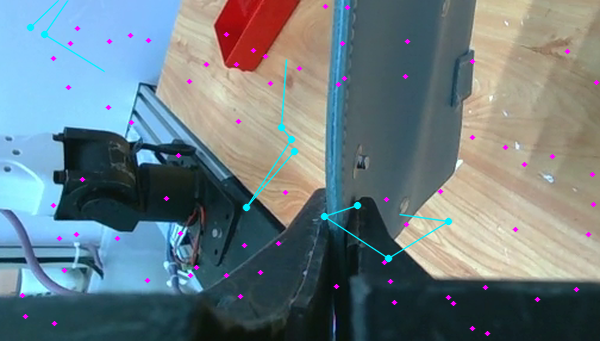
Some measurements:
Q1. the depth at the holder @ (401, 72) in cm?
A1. 13.7 centimeters

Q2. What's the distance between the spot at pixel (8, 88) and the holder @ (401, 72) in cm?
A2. 74.9 centimeters

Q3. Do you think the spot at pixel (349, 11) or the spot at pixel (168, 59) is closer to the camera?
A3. the spot at pixel (349, 11)

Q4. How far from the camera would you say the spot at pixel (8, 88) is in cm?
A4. 74.8 centimeters

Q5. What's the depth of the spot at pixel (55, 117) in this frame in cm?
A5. 79.3 centimeters

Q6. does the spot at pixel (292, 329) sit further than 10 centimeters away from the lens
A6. no

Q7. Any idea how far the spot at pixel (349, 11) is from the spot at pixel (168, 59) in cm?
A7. 68.7 centimeters

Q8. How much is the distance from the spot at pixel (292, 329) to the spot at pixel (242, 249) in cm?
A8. 45.5 centimeters

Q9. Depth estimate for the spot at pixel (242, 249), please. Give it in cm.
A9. 50.8 centimeters

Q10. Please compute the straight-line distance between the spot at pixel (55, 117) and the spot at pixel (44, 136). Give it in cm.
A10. 32.1 centimeters

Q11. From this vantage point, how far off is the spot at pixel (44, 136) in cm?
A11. 49.9 centimeters

